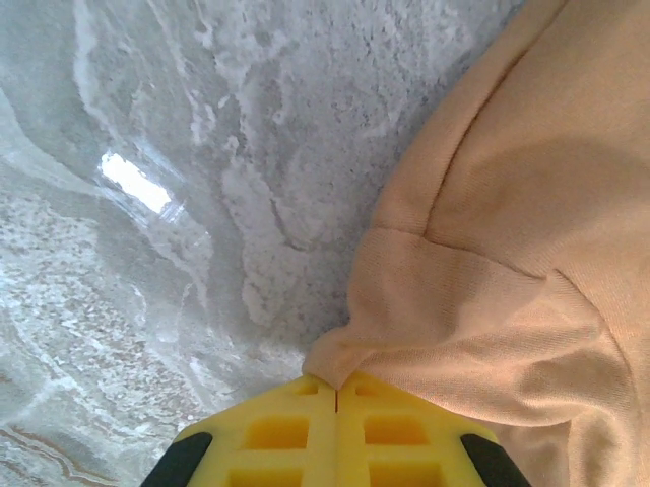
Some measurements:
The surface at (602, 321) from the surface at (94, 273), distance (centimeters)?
Roughly 12cm
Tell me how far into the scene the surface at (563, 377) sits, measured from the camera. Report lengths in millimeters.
Roughly 102mm
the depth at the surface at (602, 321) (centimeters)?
Roughly 10cm
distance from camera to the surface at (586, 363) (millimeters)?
Roughly 102mm
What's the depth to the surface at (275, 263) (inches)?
Roughly 3in
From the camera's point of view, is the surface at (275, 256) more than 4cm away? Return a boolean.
True
